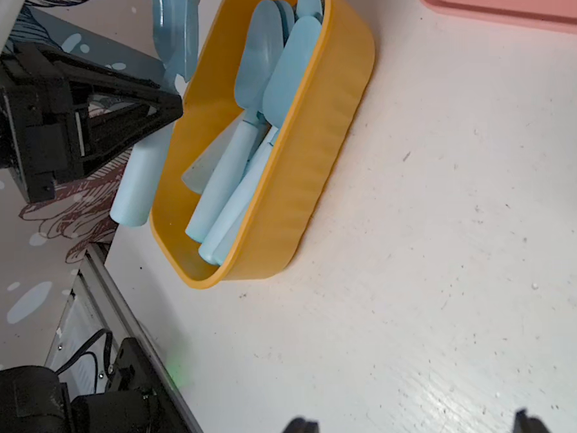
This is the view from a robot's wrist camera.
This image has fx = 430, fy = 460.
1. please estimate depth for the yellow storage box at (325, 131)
0.329 metres
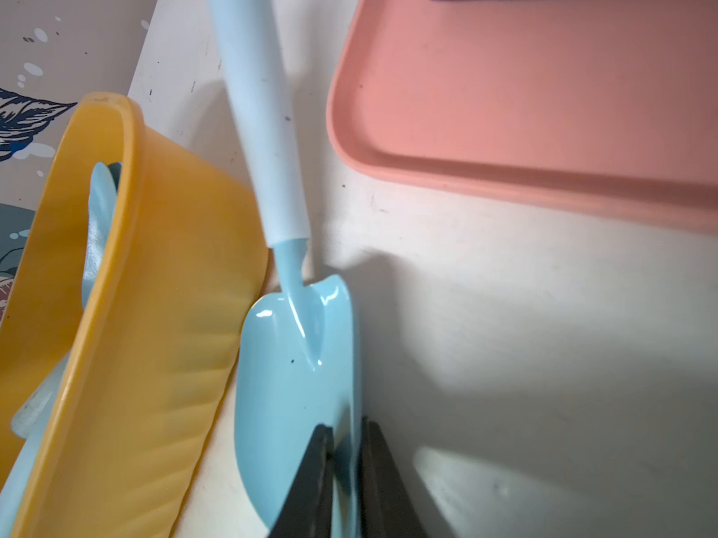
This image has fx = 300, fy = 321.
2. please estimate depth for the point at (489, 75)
0.092 metres
